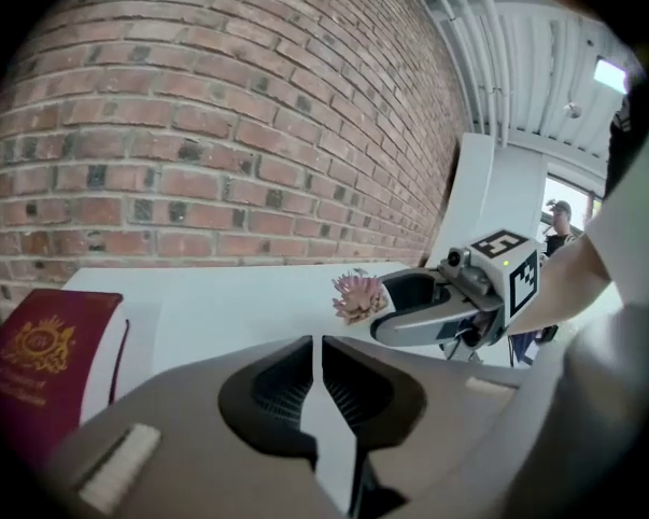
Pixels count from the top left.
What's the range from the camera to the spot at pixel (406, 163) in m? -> Around 0.623 meters.
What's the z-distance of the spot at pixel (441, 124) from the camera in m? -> Around 0.730 meters.
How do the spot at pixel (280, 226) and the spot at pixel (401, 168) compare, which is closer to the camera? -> The spot at pixel (280, 226).
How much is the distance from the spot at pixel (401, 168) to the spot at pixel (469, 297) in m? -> Around 0.686 meters.
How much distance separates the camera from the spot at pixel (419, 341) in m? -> Around 0.120 meters.
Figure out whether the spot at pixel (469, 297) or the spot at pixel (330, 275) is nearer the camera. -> The spot at pixel (469, 297).
